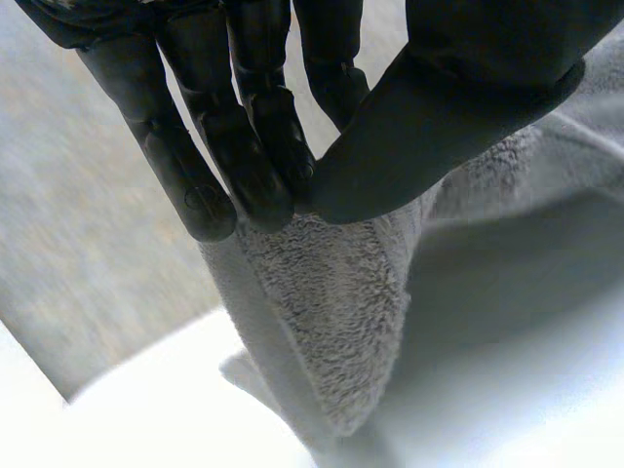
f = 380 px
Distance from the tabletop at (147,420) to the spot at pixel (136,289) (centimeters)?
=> around 23.1 cm
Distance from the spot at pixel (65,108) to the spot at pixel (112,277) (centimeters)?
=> around 25.2 cm
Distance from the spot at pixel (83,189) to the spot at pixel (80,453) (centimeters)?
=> around 34.9 cm
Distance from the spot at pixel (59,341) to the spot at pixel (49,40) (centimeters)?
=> around 43.2 cm
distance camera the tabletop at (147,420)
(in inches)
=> around 16.8 in
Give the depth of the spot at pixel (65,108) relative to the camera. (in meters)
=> around 0.536 m
